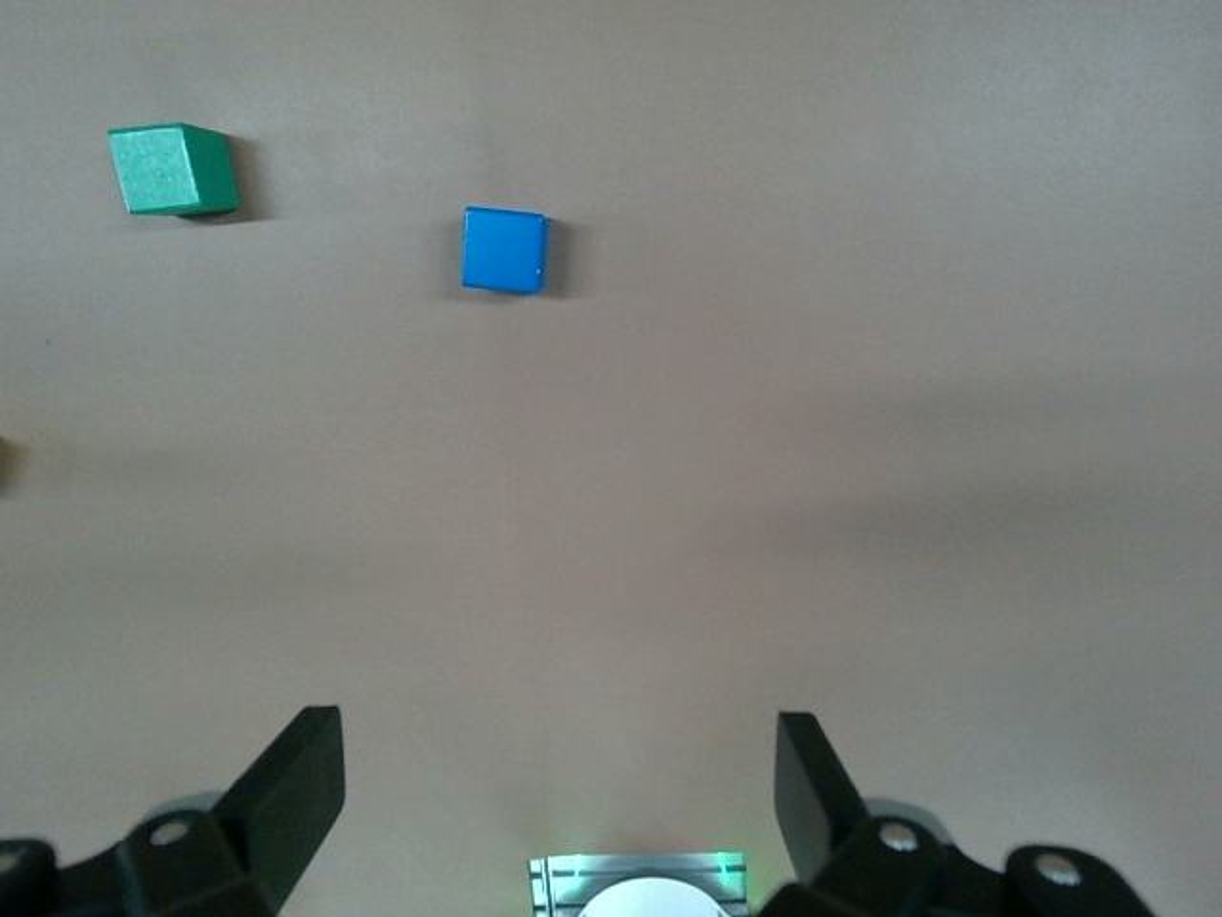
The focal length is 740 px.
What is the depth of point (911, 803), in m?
0.628
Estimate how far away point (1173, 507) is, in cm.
55.0
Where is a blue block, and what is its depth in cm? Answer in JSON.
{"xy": [503, 239], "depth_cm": 46.0}
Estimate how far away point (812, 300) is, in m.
0.513
